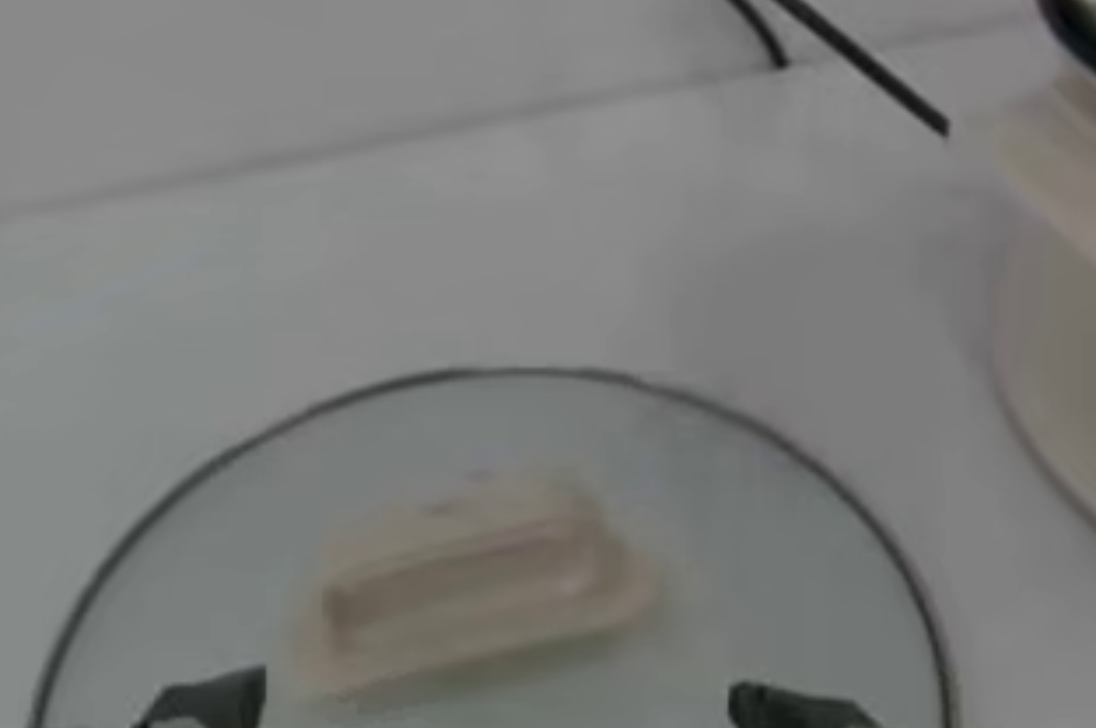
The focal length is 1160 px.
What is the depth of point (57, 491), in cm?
44.6
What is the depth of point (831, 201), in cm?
52.5
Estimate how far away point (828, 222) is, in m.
0.51
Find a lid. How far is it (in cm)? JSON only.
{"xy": [569, 523], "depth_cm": 32.1}
